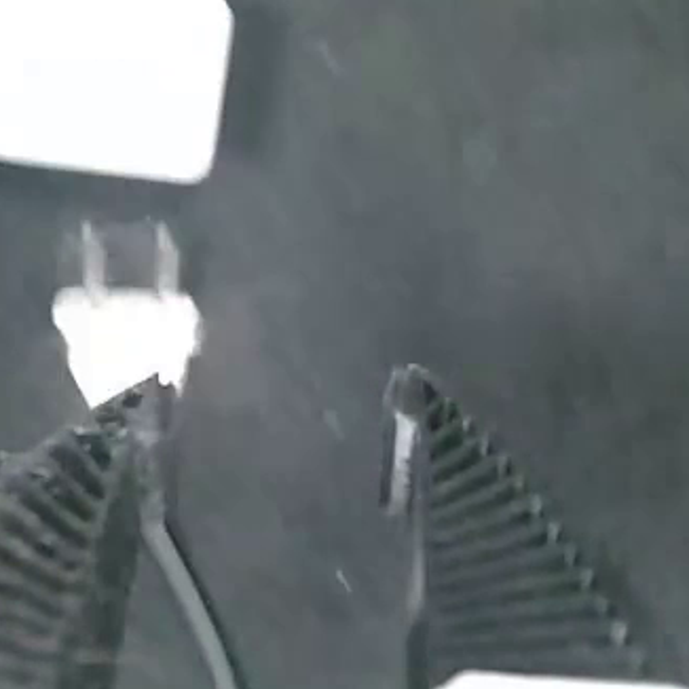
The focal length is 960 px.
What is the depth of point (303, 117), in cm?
16.7
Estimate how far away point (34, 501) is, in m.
0.103
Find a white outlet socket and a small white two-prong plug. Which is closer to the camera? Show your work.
White outlet socket: at (51, 62), depth ≈ 14.7 cm
Small white two-prong plug: at (127, 330), depth ≈ 17.7 cm
Comparison: 14.7 < 17.7
Answer: white outlet socket
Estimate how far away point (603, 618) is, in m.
0.087
